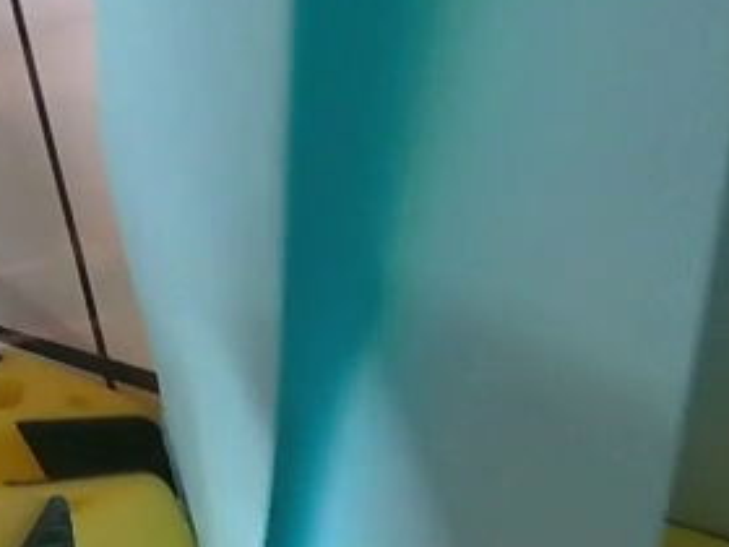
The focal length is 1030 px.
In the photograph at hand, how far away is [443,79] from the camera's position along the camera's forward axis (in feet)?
0.26

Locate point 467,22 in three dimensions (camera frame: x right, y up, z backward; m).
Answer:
(0.008, 0.019, -0.076)

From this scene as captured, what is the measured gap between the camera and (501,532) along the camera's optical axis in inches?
3.20

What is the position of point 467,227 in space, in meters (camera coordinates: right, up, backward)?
(0.008, 0.004, -0.079)

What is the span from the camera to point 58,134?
0.540 ft

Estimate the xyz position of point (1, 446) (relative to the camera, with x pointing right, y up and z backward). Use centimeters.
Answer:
(-5.4, -2.6, -15.2)

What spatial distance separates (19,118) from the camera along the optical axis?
6.91 inches

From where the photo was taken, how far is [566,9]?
6.9 centimetres

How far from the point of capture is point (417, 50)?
0.08m

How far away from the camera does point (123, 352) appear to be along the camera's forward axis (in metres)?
0.17

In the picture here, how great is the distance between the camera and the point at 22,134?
17.7 centimetres

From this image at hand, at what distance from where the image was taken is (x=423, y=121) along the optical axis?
8.1cm
